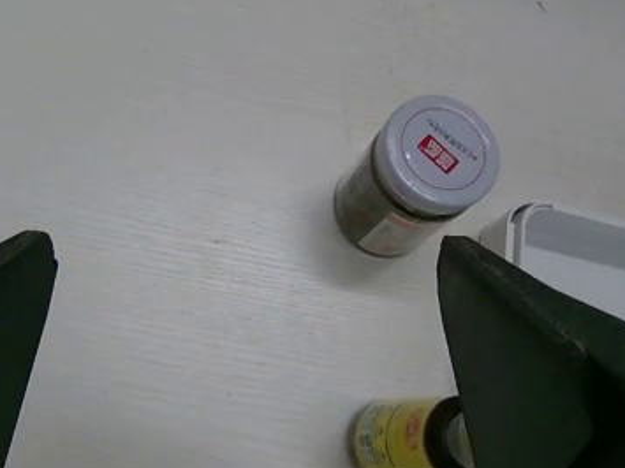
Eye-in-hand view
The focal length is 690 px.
- Give me the depth of point (131, 58).
- 42 cm
- Which one is more distant from the lens: point (0, 387) or point (81, 155)?
- Point (81, 155)
- is point (66, 394) further away than 50 cm from cam
Answer yes or no.
- No
